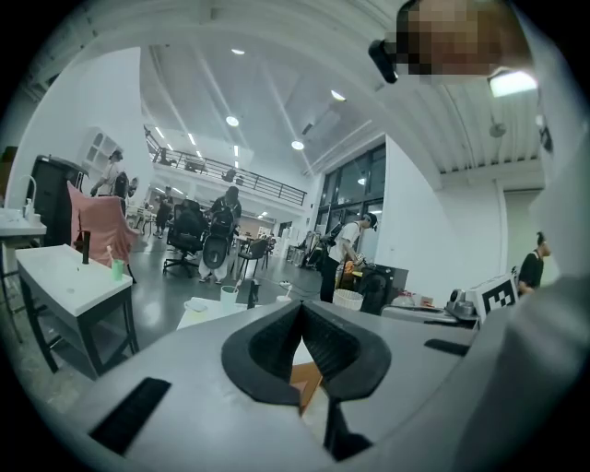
Query: pixel x=418, y=164 or the bluish cup @ x=229, y=296 nearer to camera
Result: bluish cup @ x=229, y=296
Query: pixel x=268, y=186 or pixel x=370, y=253 nearer to camera
Result: pixel x=370, y=253
Query: pixel x=245, y=253 or pixel x=209, y=193 nearer to camera
Result: pixel x=245, y=253
Query: pixel x=298, y=208 or pixel x=321, y=146 nearer to camera
Result: pixel x=321, y=146
Query: So how far is pixel x=209, y=193 from the bluish cup @ x=229, y=296? Use metres. Just the number.
Result: 6.54
Query: How long would a straight line from pixel x=245, y=253 to pixel x=370, y=253 be? Use metres. Just the number.
Result: 3.03
Query: What's the distance between pixel x=268, y=186 and pixel x=298, y=208? Use metres. Just the number.
Result: 1.80
